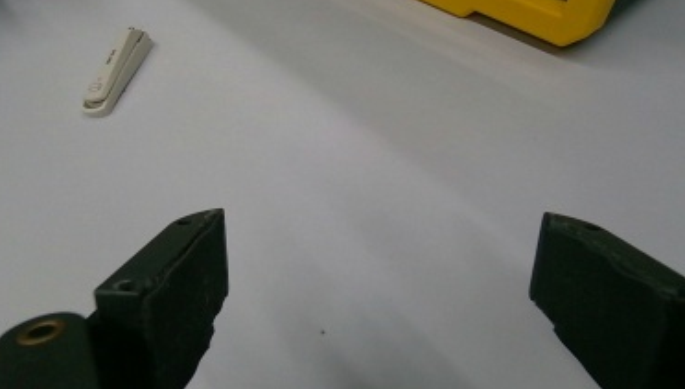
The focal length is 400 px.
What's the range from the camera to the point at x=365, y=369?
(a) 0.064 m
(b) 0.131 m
b
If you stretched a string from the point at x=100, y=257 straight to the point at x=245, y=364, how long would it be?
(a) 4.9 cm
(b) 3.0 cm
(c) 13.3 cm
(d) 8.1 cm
d
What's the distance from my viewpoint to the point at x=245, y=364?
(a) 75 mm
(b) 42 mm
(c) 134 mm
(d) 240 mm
c
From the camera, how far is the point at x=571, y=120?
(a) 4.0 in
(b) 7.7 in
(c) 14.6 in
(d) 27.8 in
b
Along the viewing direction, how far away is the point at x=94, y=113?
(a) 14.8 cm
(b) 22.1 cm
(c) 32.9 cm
b
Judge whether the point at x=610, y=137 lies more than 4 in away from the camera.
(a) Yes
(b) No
a
